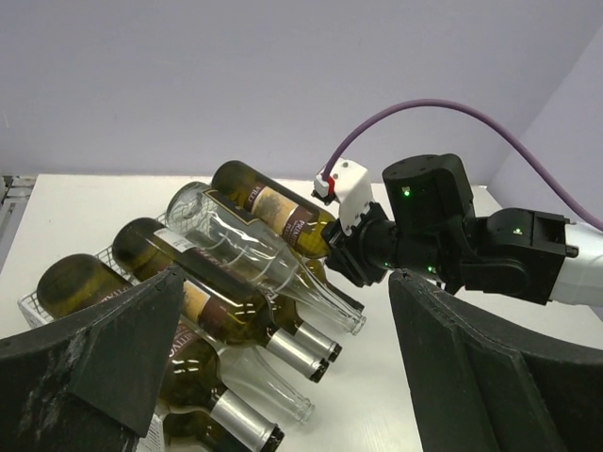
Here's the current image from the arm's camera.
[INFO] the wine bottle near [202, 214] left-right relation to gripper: left
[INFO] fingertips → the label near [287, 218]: 380 mm
